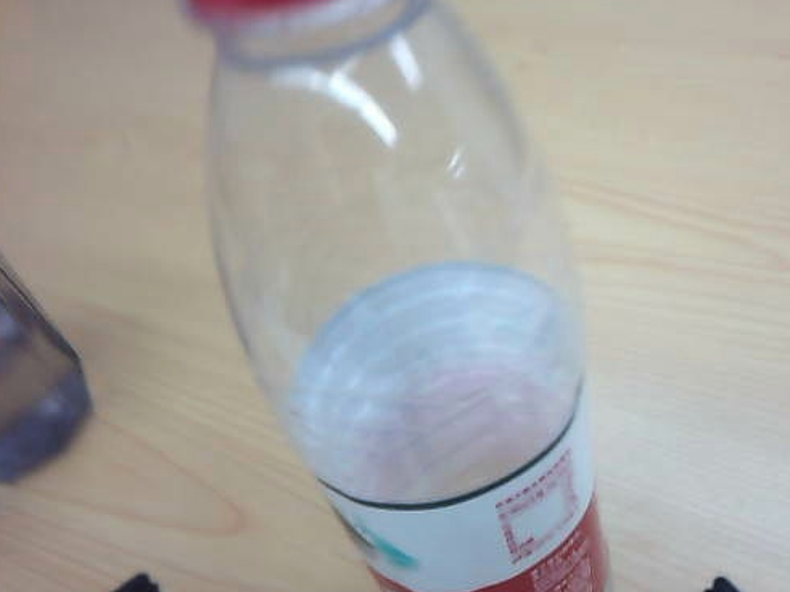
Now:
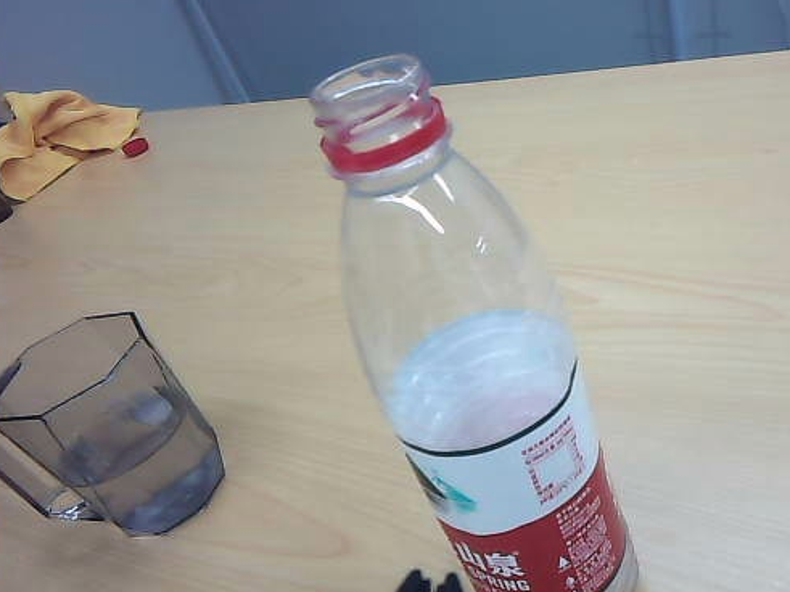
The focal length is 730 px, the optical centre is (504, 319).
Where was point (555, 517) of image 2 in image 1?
[530, 574]
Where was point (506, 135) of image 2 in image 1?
[466, 1]
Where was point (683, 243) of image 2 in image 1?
[675, 161]
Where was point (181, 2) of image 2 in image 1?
out of view
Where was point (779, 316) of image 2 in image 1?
[789, 265]
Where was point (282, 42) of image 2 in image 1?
out of view
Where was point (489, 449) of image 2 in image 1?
[447, 504]
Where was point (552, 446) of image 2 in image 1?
[540, 492]
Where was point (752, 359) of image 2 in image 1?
[755, 318]
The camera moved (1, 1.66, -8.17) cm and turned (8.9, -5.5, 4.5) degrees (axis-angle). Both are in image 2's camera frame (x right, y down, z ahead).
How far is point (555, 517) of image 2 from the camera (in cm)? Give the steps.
Same point in image 1: (530, 574)
Lens distortion: small
Corrected for the turn = (530, 574) rotated by (-8.9, 5.5, -4.5) degrees = (631, 707)
Disparity in y = 707 - 517 = 190 px
Pixels from centre = 707 - 319 = 388 px
Depth = (focal length × move down - pixels from centre × move ahead) / disparity = (730 × 1.66 - 388 × (-8.17)) / 190 = (1211.8 - (-3169.96)) / 190 = 4381.76 / 190 = 23.1 cm
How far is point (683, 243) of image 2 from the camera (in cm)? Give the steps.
Same point in image 1: (675, 161)
Lens distortion: small
Corrected for the turn = (675, 161) rotated by (-8.9, 5.5, -4.5) degrees = (737, 258)
Disparity in x = 737 - 683 = 54 px
Pixels from centre = 737 - 504 = 233 px
Depth = (focal length × move right - pixels from centre × move ahead) / disparity = (730 × 1 - 233 × (-8.17)) / 54 = (730 - (-1903.61)) / 54 = 2633.61 / 54 = 48.8 cm
